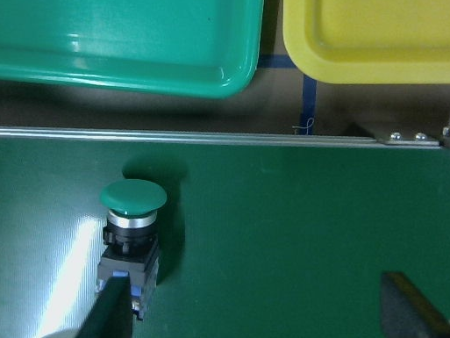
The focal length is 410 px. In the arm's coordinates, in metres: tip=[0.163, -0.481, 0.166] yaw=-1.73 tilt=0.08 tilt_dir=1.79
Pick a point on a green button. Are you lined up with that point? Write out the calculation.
Green button: at (132, 197)
Where the gripper would land: (254, 207)
Error right in the picture ≈ -0.070 m
Error up in the picture ≈ 0.013 m
Picture right, in the arm's axes = (cos(yaw), sin(yaw)) = (cos(-1.73), sin(-1.73)) = (-0.159, -0.987)
Picture up, in the arm's axes = (-sin(yaw), cos(yaw)) = (0.987, -0.159)
Move = error right × picture right + error up × picture up = -0.070 × (-0.159, -0.987) + 0.013 × (0.987, -0.159) = (0.024, 0.067) m
New position = tip + move = (0.163, -0.481) + (0.024, 0.067) = (0.187, -0.414) m
Length of the move = √(0.024² + 0.067²) = 0.071 m
Lined up (within 0.02 m)? 0.071 ≥ 0.02, so no
